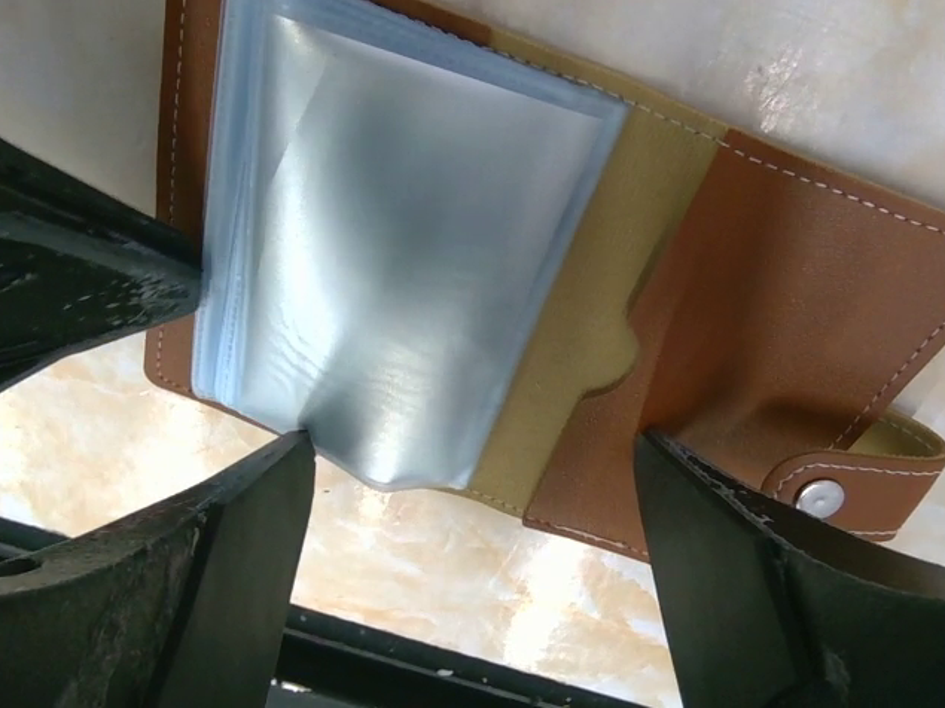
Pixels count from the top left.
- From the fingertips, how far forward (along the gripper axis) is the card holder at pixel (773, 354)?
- About 0.006 metres
